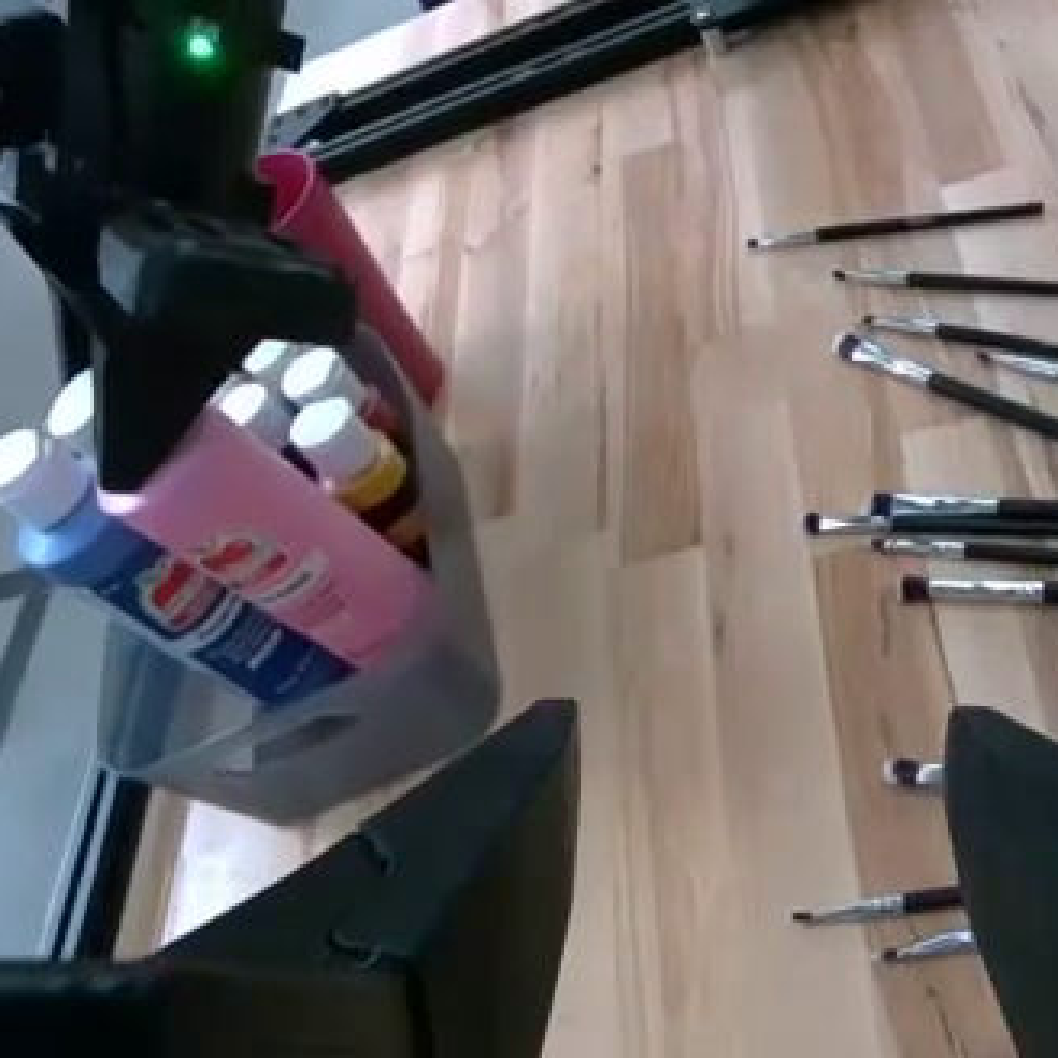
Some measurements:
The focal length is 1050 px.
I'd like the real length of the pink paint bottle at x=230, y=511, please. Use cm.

10.3

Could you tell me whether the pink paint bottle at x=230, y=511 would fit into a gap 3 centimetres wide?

no

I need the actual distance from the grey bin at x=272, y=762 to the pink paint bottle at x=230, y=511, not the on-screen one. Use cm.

10.3

